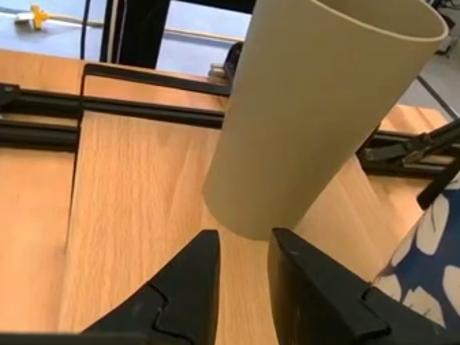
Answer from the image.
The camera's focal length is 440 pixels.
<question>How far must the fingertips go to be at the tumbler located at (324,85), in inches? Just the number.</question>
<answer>3.5</answer>
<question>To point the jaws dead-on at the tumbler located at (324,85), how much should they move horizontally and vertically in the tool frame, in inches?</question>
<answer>right: 1.4, then up: 1.1</answer>
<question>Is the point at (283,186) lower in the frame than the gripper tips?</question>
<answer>no</answer>
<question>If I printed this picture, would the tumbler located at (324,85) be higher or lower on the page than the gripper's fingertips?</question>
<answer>higher</answer>
